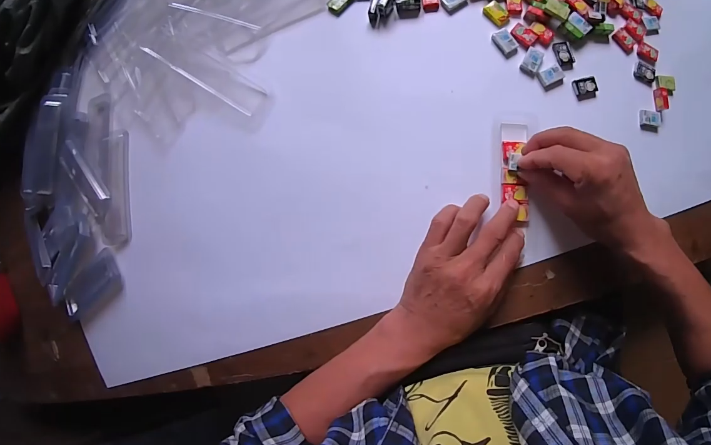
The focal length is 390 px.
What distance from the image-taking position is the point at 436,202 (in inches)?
14.16

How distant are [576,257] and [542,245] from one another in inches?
1.74

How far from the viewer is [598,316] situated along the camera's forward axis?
1.235 feet

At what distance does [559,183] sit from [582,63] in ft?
0.50

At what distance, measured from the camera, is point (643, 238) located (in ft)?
0.83

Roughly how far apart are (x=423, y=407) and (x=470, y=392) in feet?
0.14

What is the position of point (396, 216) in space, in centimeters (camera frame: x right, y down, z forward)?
(3.9, -0.6, 36.4)

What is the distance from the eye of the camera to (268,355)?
1.315 ft

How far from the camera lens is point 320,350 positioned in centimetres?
39.0

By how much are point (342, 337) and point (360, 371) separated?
0.170 ft

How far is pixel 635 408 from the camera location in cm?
19.8

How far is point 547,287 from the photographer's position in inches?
13.82

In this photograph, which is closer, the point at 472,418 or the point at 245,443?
the point at 472,418

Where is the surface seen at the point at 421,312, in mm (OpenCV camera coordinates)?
(56, 78, 327)

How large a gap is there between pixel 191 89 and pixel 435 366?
390 mm

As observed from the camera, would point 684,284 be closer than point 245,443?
Yes

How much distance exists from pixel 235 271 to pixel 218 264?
0.072ft

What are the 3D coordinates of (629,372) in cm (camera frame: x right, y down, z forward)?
(47.1, 26.4, 51.5)

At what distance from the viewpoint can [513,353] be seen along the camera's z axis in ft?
1.06

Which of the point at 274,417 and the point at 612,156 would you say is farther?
the point at 274,417

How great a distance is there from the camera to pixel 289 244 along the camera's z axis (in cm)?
38.4
